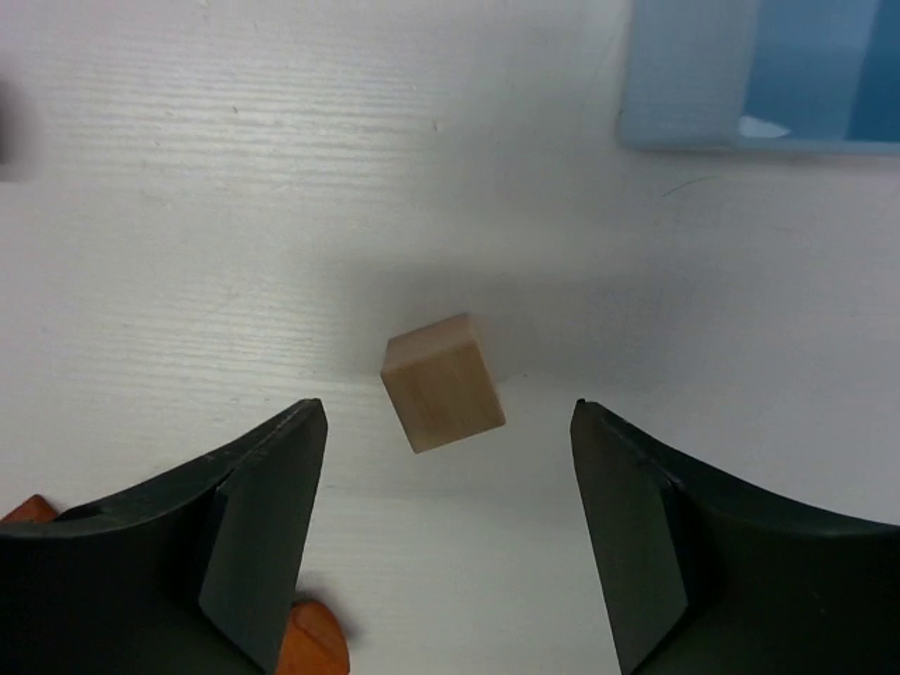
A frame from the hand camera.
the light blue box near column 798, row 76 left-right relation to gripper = right
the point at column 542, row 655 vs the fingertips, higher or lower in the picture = lower
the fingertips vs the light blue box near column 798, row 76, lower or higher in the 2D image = lower
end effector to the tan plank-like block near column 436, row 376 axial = 0.5 in
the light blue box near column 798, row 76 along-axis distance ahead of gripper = 3.3 in
